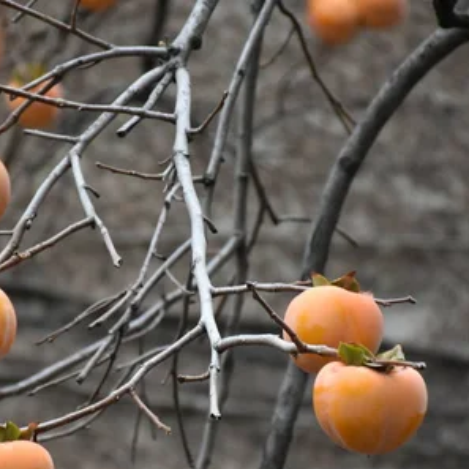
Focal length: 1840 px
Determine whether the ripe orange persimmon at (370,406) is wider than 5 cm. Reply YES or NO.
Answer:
YES
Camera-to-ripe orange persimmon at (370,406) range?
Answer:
around 109.6 cm
